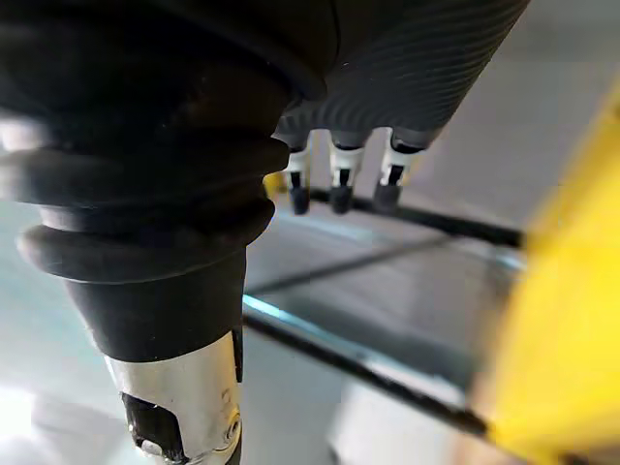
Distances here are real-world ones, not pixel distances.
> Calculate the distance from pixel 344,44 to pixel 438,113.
about 4.9 cm
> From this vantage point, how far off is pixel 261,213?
about 7.1 cm
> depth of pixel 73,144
about 4.9 cm
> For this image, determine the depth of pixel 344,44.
about 6.7 cm
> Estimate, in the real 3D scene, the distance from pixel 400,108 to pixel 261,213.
about 6.2 cm
